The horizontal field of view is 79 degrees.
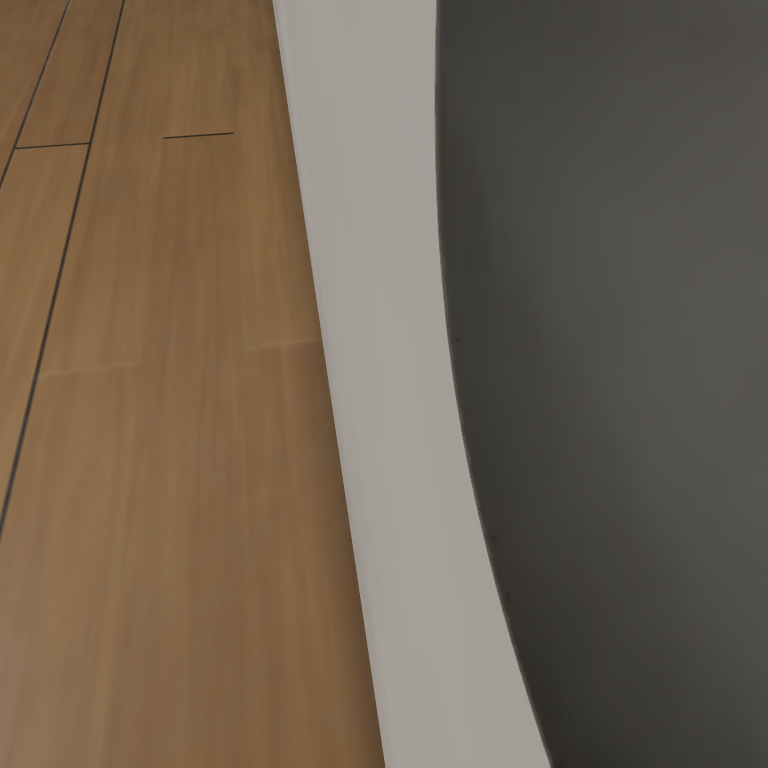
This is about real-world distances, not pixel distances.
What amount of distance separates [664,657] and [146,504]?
501 mm

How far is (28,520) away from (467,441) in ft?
1.571

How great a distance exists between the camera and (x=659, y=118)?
0.523ft

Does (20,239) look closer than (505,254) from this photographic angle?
No

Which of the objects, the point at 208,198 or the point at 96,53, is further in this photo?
the point at 96,53

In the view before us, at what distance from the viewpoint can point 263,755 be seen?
40.8cm

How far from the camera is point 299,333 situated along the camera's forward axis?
0.650 metres

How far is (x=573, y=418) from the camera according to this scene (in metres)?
0.244

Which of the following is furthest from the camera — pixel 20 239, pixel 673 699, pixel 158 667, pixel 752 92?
pixel 20 239

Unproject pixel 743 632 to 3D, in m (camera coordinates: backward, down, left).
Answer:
(-0.155, 0.083, -0.120)

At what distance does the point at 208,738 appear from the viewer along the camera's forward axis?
1.356ft

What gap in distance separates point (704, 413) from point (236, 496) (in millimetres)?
475

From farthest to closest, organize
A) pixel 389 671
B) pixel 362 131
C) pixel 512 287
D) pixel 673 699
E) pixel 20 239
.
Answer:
1. pixel 20 239
2. pixel 512 287
3. pixel 673 699
4. pixel 389 671
5. pixel 362 131

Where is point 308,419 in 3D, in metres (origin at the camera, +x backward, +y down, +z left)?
(-0.581, 0.044, 0.094)

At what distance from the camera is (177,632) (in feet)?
1.493

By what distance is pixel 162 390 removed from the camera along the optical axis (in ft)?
1.953

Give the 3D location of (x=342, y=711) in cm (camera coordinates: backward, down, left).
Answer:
(-42.7, 30.0, 3.8)

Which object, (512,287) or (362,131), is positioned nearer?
(362,131)

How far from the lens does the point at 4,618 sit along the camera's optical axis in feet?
1.497

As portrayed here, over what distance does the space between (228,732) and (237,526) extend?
183 mm

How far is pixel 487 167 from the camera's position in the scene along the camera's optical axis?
1.007 feet

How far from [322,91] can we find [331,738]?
50.3 cm

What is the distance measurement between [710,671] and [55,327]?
2.503 ft
